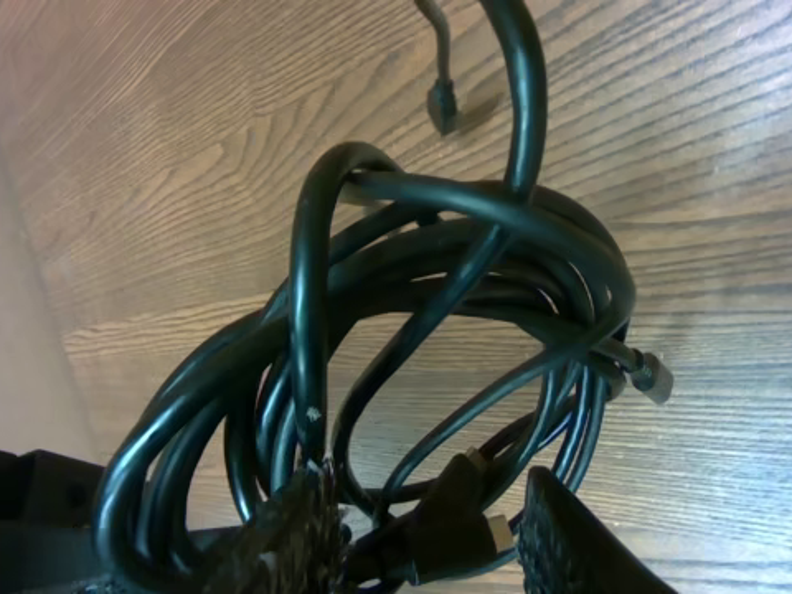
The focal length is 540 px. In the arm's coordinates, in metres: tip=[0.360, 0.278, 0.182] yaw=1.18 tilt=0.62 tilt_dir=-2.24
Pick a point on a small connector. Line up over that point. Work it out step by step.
Small connector: at (443, 108)
Where the gripper would land: (671, 281)
Gap right in the picture ≈ -0.124 m
Gap up in the picture ≈ 0.079 m
Picture right, in the arm's axes = (cos(yaw), sin(yaw)) = (cos(1.18), sin(1.18)) = (0.381, 0.925)
Picture up, in the arm's axes = (-sin(yaw), cos(yaw)) = (-0.925, 0.381)
Move = gap right · picture right + gap up · picture up = -0.124 · (0.381, 0.925) + 0.079 · (-0.925, 0.381) = (-0.120, -0.085) m
Target = tip + move = (0.360, 0.278) + (-0.120, -0.085) = (0.240, 0.193) m
Length of the move = √((-0.120)² + (-0.085)²) = 0.147 m
Already lined up (within 0.02 m)? 0.147 ≥ 0.02, so no
